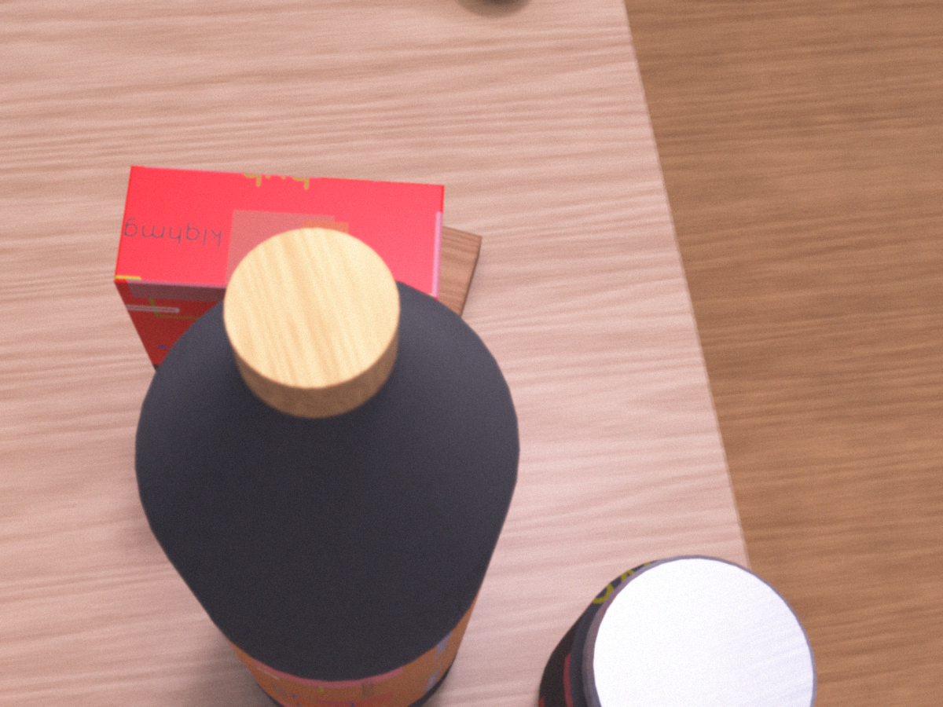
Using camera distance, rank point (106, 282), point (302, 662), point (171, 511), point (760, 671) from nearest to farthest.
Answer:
point (171, 511) < point (302, 662) < point (760, 671) < point (106, 282)

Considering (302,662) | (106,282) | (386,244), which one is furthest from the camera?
(106,282)

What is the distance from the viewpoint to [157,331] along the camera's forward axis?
1.316ft

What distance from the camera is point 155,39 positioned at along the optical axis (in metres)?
0.60

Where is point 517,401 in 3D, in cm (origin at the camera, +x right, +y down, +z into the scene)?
(2.0, 2.1, 55.0)

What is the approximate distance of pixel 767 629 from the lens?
1.329 ft

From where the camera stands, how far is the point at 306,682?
35.8 cm

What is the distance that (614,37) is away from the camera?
0.62m

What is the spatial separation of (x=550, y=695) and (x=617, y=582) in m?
0.06

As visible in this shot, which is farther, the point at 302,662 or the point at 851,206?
the point at 851,206

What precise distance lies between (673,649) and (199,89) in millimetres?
346

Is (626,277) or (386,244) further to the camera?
(626,277)

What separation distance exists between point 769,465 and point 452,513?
3.366 ft

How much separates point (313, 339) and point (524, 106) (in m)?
0.40

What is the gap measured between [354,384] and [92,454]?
337 millimetres

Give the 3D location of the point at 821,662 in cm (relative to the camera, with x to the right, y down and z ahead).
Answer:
(32.2, 28.5, 118.7)

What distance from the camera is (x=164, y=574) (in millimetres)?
513

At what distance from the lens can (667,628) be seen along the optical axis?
0.40 meters

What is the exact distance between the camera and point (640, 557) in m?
0.53

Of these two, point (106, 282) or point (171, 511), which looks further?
point (106, 282)

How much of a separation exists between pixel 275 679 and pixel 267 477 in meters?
0.15

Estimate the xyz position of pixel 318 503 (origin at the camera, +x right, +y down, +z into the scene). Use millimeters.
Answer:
(-30, 30, 253)

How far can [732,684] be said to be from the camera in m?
0.40
